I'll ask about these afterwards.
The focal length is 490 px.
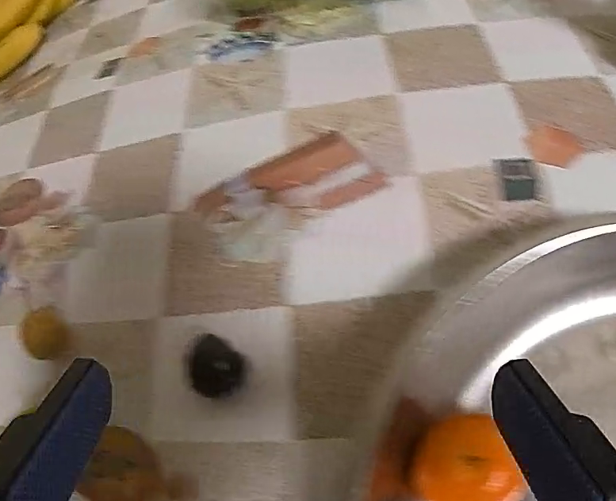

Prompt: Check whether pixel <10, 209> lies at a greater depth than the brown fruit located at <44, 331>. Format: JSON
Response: {"estimate": true}

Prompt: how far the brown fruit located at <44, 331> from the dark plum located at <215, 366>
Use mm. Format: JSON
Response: {"estimate_mm": 103}

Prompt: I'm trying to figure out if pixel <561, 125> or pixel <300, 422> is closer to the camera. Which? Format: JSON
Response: {"estimate": "pixel <300, 422>"}

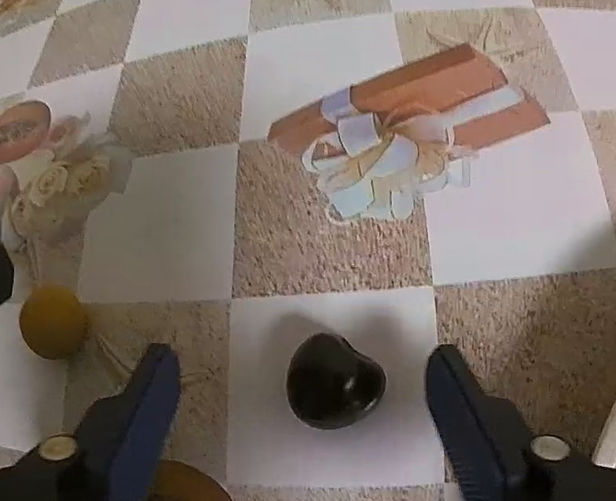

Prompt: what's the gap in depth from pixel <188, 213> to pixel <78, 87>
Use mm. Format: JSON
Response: {"estimate_mm": 42}

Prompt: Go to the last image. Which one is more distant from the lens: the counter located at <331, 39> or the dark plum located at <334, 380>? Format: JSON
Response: {"estimate": "counter"}

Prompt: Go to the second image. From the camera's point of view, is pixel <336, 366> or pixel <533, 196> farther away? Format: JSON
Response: {"estimate": "pixel <533, 196>"}

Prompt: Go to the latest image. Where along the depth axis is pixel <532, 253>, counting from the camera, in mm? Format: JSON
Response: {"estimate_mm": 148}

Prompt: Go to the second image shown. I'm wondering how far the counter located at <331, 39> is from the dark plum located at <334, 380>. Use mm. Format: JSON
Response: {"estimate_mm": 144}

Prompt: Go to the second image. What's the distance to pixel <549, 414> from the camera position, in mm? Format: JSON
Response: {"estimate_mm": 129}

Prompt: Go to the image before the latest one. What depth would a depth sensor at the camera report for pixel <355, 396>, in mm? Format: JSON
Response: {"estimate_mm": 198}

